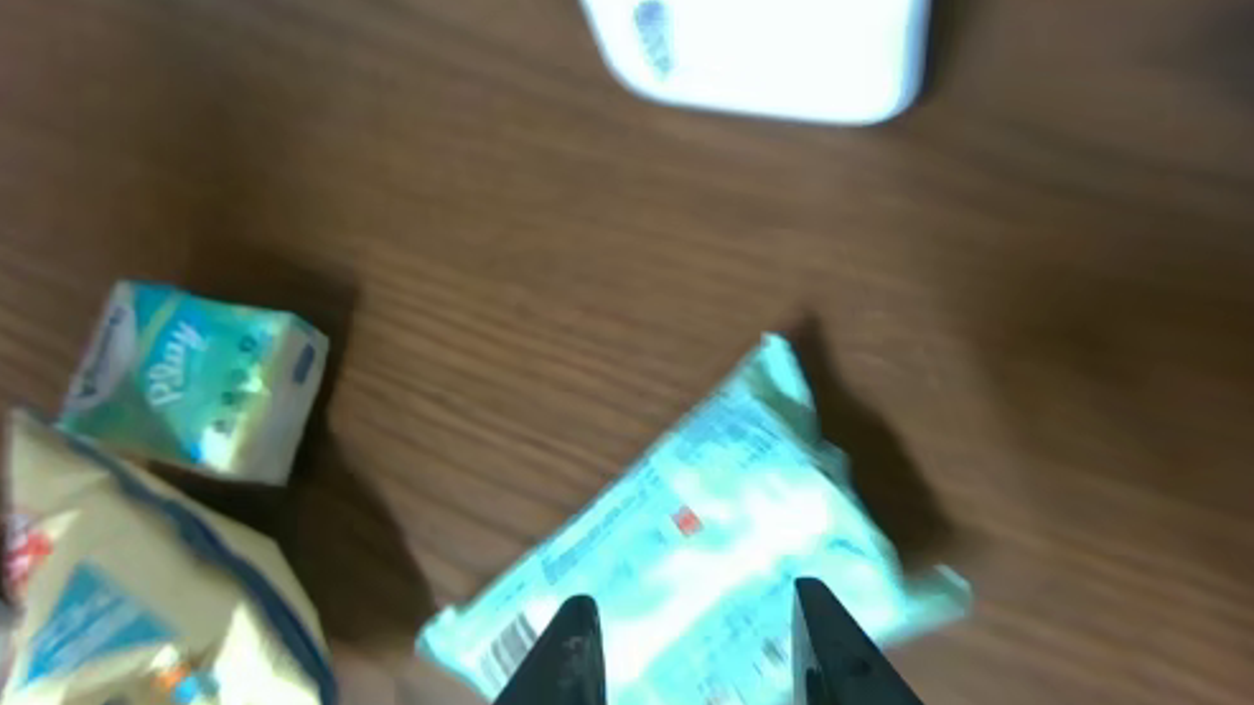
How long is it, the packet at column 202, row 370? In centimeters, please. Answer: 7.3 cm
I'd like to know the width of the packet at column 202, row 370. In centimeters, please. Answer: 4.8 cm
please estimate depth for the snack bag at column 174, row 655
In centimeters, please. Answer: 19.8 cm
If you stretched a string from the snack bag at column 174, row 655 straight to the packet at column 202, row 370, how long would it be? In centimeters, please. Answer: 8.4 cm
